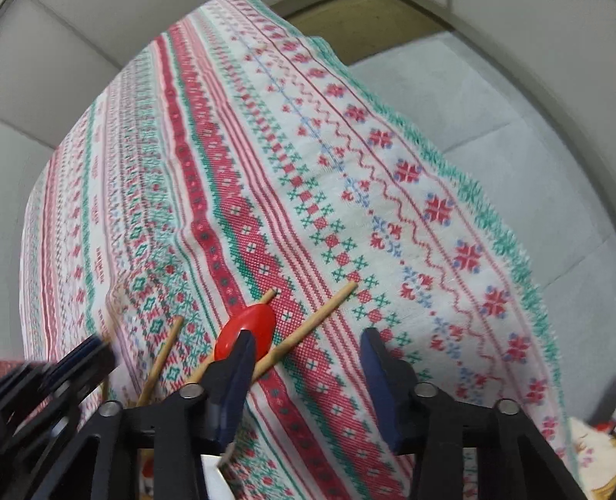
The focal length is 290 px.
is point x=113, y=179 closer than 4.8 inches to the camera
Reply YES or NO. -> NO
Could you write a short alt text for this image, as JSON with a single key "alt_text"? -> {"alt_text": "Black gripper above wooden sticks and a glossy red object on a festive patterned cloth"}
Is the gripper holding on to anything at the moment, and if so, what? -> Nothing that can be seen clearly.
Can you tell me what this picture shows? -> A black robotic gripper hovers over a patterned red, green and white cloth with thin wooden sticks and a shiny red rounded object on it.
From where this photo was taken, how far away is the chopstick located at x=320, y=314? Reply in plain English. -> The chopstick located at x=320, y=314 sits 6.0 inches from the camera.
